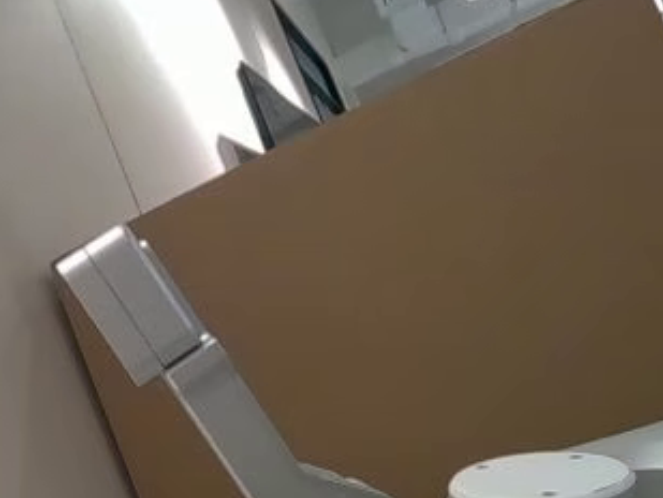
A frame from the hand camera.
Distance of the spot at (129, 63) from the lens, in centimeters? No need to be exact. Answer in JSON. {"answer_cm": 175}
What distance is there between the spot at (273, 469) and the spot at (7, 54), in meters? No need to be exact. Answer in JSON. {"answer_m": 1.12}
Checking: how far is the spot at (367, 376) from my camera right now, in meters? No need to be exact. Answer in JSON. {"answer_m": 0.93}
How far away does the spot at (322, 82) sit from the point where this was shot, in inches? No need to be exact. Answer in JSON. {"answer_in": 164}
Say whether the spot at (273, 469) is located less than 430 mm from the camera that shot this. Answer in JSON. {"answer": true}
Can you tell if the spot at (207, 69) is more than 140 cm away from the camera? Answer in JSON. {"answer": true}
